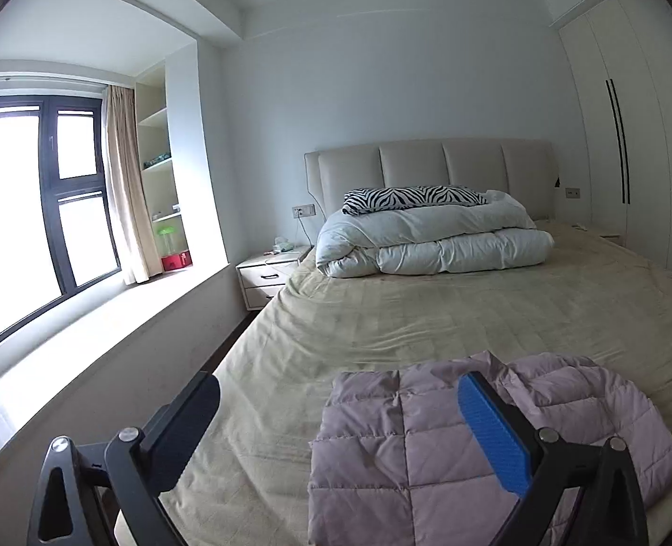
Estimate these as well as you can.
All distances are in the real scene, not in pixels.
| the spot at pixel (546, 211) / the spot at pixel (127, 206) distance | 10 feet |
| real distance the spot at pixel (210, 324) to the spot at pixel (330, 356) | 4 feet |
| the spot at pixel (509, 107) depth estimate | 5 feet |
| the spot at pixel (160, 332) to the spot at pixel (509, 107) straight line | 8 feet |
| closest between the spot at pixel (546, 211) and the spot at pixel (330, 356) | the spot at pixel (330, 356) |
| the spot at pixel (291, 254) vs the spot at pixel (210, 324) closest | the spot at pixel (210, 324) |
